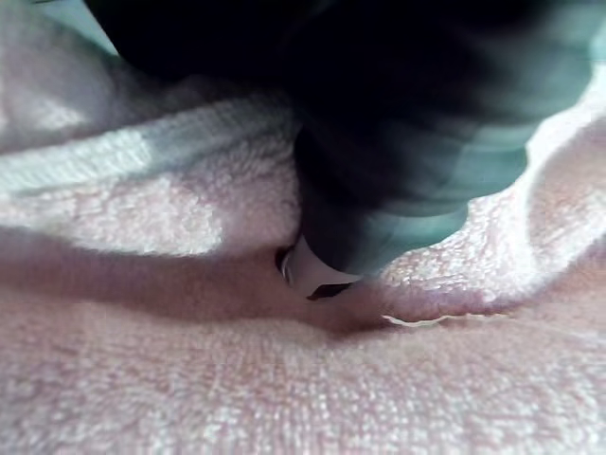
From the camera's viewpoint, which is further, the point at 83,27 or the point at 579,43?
the point at 83,27

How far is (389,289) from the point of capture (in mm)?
90

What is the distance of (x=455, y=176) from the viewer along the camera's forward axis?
0.203 feet

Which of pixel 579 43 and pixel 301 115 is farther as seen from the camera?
pixel 301 115

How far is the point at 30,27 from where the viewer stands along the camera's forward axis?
0.282ft

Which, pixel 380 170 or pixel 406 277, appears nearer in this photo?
pixel 380 170

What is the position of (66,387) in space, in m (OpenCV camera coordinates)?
(-0.062, 0.038, 0.072)

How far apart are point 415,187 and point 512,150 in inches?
0.84

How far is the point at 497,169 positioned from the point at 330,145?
0.039 m

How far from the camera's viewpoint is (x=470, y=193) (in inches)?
2.64

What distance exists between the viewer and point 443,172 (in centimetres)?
6.2

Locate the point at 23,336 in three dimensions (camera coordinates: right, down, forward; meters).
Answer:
(-0.079, 0.027, 0.077)

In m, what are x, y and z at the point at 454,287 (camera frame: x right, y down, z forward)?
(0.044, 0.016, 0.087)

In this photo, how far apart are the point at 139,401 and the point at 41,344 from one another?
33 mm

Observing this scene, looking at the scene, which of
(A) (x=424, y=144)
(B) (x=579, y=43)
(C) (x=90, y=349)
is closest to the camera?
(B) (x=579, y=43)

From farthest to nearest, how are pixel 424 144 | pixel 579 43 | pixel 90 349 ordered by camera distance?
pixel 90 349 → pixel 424 144 → pixel 579 43

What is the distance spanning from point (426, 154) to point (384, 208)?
0.016 m

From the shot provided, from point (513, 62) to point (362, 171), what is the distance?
3.5 cm

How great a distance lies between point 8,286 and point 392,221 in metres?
0.114

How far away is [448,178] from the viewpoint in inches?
2.45

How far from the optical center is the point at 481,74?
0.140ft

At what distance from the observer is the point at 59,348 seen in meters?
0.078

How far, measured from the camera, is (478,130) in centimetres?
5.5
